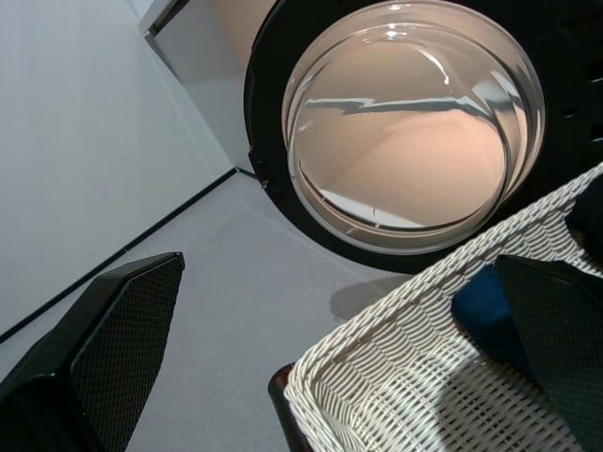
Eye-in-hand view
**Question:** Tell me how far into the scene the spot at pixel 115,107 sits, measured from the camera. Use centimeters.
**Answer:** roughly 153.2cm

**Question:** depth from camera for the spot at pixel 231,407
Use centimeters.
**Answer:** roughly 78.8cm

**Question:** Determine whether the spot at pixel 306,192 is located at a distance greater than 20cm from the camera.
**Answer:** yes

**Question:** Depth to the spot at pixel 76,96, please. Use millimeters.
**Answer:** roughly 1451mm

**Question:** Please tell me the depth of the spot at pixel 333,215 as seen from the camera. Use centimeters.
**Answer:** roughly 47.8cm

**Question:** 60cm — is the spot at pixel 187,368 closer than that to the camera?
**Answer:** no

